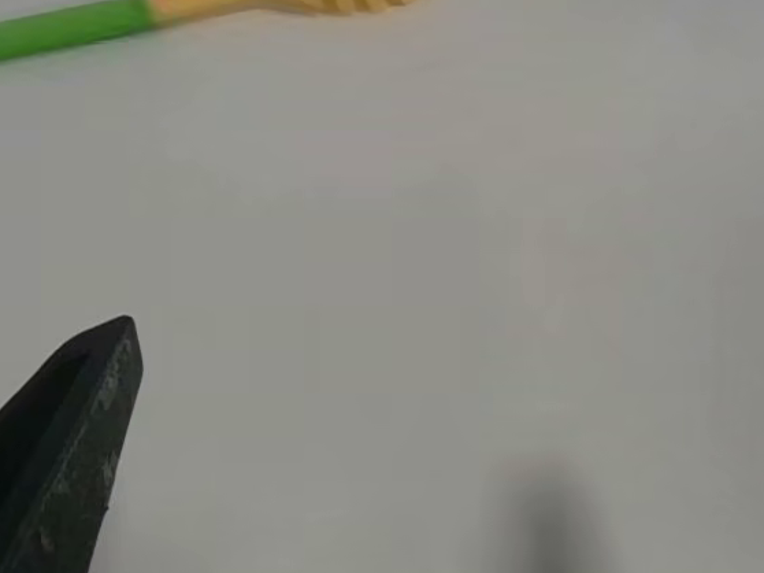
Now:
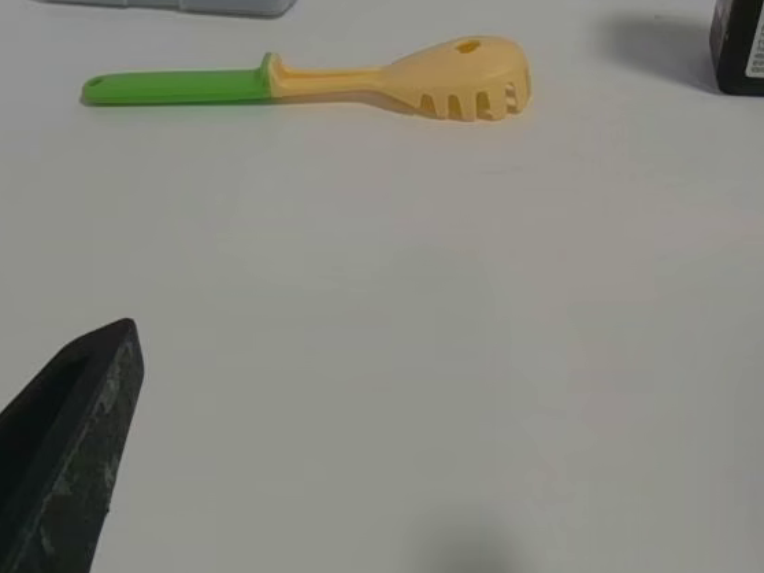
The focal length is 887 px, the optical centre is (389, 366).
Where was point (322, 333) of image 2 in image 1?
[256, 308]
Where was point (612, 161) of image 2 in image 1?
[546, 33]
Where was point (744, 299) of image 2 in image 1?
[710, 183]
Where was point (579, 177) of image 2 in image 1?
[511, 61]
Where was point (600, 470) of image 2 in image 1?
[577, 420]
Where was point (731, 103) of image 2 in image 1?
out of view
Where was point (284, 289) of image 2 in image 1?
[207, 261]
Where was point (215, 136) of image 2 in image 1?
[102, 82]
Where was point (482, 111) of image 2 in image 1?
out of view
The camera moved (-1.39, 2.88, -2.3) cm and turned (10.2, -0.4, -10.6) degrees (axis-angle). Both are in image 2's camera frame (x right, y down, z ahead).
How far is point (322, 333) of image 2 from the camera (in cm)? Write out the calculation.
In image 1: (256, 308)
Lens distortion: small
With the camera's turn undone = (256, 308) rotated by (-10.2, 0.4, 10.6) degrees = (260, 442)
Parallax in y = 442 - 333 = 109 px
Pixels from centre = 442 - 366 = 76 px
Depth = (focal length × move down - pixels from centre × move ahead) / parallax = (887 × 2.88 - 76 × (-2.3)) / 109 = (2554.56 - (-174.8)) / 109 = 2729.36 / 109 = 25.0 cm
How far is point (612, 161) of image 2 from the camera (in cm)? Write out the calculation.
In image 1: (546, 33)
Lens distortion: small
With the camera's turn undone = (546, 33) rotated by (-10.2, 0.4, 10.6) degrees = (587, 235)
Parallax in y = 235 - 161 = 74 px
Pixels from centre = 235 - 366 = -131 px
Depth = (focal length × move down - pixels from centre × move ahead) / parallax = (887 × 2.88 - (-131) × (-2.3)) / 74 = (2554.56 - 301.3) / 74 = 2253.26 / 74 = 30.4 cm
